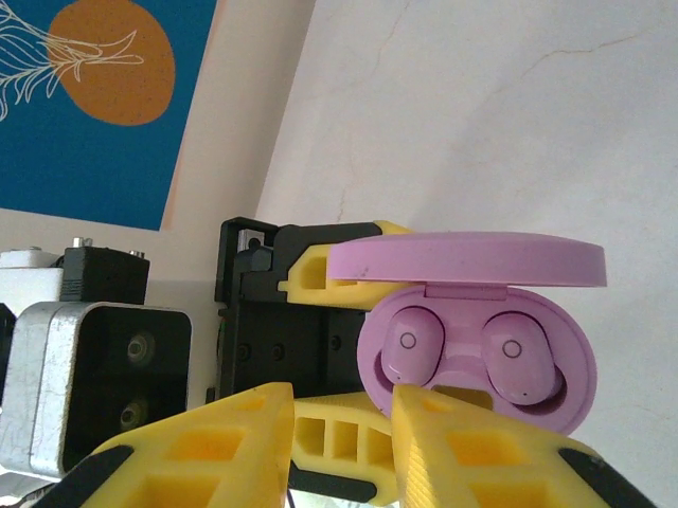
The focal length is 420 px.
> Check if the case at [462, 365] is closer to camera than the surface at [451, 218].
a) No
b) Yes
b) Yes
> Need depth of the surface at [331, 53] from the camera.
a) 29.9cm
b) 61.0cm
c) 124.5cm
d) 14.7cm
b) 61.0cm
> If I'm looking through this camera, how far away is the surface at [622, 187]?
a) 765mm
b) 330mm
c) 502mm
b) 330mm
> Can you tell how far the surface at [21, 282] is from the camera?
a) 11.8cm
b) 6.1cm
a) 11.8cm
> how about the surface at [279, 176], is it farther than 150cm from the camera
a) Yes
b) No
b) No
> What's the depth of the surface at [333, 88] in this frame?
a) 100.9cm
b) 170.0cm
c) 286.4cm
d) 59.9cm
d) 59.9cm
